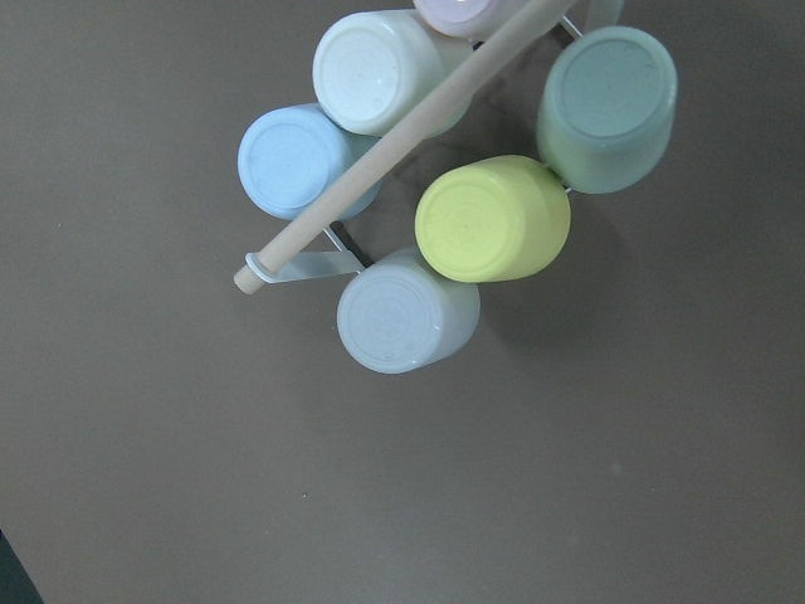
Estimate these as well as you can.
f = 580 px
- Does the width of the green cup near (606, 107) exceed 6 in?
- Nope
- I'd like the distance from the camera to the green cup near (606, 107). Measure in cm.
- Approx. 26.2 cm
